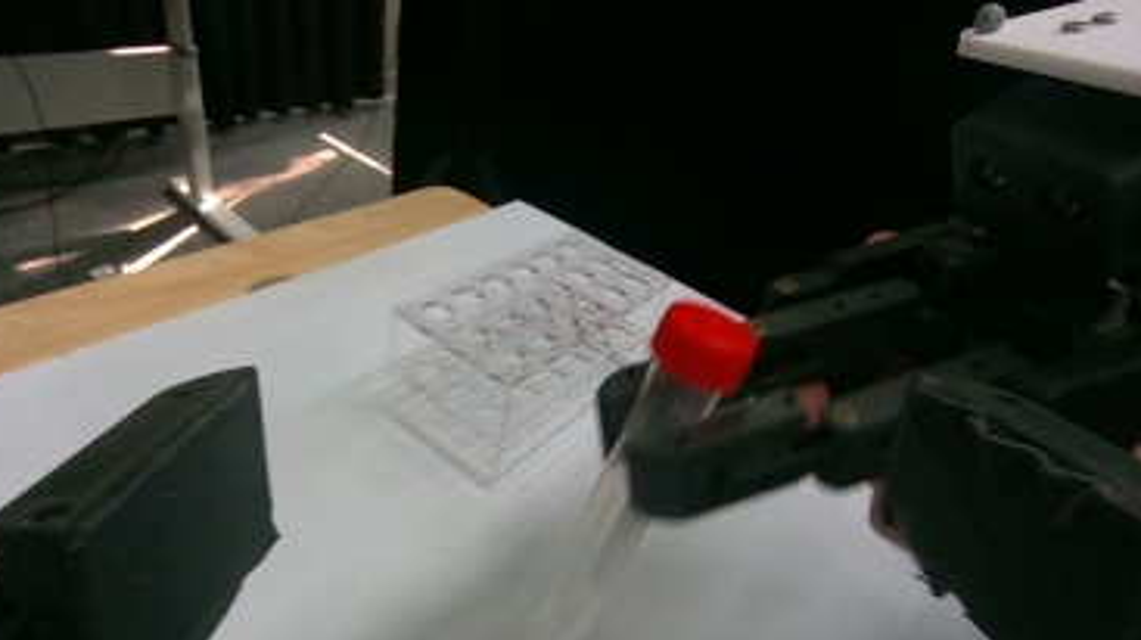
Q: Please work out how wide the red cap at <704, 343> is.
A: About 0.021 metres.
